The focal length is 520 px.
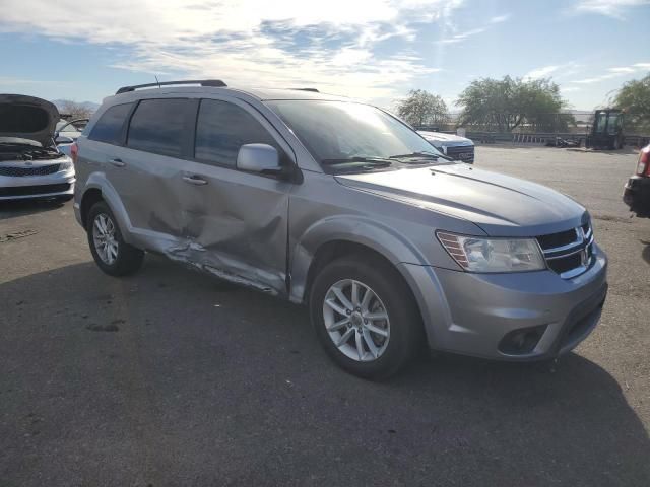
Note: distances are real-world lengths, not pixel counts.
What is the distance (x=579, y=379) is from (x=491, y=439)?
0.99 m

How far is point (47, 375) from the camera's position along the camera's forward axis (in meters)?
3.34

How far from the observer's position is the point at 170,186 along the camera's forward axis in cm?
434

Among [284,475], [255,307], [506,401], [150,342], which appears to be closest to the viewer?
[284,475]

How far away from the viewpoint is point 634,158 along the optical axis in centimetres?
2634

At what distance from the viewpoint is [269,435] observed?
9.01 ft

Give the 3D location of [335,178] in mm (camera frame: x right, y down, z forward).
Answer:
(69, -427, 3371)

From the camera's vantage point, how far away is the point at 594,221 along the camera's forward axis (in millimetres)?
8039

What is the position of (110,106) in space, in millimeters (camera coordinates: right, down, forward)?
(-2188, -1401, 5270)

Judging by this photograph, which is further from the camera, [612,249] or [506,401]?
[612,249]

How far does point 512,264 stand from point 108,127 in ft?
13.7

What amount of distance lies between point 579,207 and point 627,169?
17.6 metres

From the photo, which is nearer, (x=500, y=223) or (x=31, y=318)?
(x=500, y=223)

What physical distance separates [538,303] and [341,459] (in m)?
1.31

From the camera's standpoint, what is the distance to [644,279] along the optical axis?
527 centimetres

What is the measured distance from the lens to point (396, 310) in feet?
9.88

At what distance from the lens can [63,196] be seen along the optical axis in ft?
31.2

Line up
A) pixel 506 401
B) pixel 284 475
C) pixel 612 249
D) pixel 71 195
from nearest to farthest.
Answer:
pixel 284 475 < pixel 506 401 < pixel 612 249 < pixel 71 195

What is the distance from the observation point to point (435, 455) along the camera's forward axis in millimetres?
2604

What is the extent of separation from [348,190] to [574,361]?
199 centimetres

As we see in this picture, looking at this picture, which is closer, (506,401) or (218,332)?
(506,401)

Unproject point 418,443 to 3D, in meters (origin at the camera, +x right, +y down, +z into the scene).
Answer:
(0.49, 1.04, 2.69)

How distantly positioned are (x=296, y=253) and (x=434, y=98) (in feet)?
265
